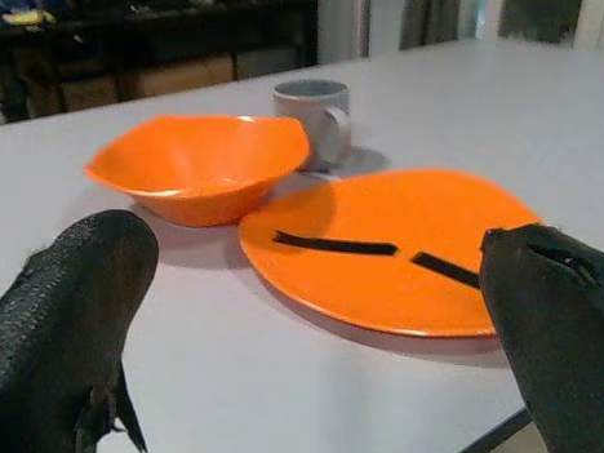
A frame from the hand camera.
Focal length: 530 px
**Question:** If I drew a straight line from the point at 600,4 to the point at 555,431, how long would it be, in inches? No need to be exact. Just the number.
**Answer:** 53

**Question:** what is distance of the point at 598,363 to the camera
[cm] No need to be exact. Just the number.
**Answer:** 7

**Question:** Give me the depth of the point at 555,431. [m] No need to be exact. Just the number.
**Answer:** 0.08

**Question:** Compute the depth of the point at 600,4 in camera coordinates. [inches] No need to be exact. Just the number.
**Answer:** 45

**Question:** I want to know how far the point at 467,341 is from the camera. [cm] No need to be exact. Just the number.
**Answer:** 30

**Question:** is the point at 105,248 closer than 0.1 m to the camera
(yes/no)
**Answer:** yes

